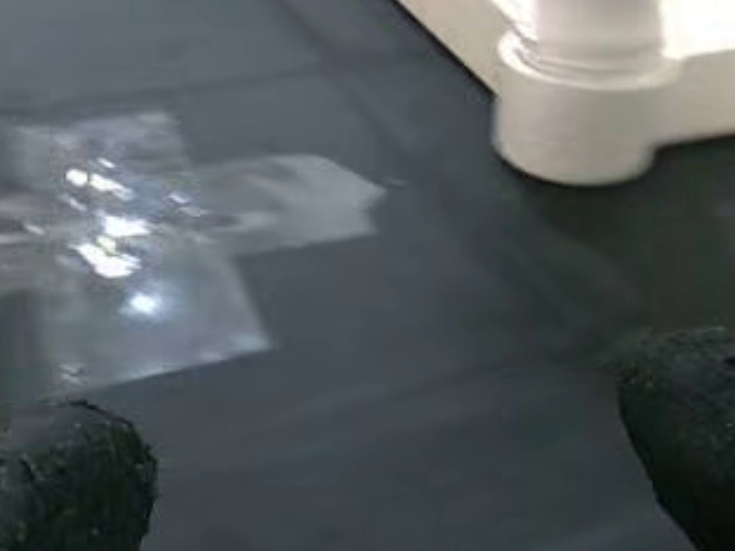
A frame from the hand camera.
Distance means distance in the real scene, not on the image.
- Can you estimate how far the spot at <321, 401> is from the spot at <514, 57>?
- Just about 137mm.
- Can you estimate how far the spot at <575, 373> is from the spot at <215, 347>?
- Just about 87mm.
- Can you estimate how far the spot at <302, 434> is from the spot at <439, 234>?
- Just about 90mm.
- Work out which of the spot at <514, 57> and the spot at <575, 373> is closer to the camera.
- The spot at <575, 373> is closest.
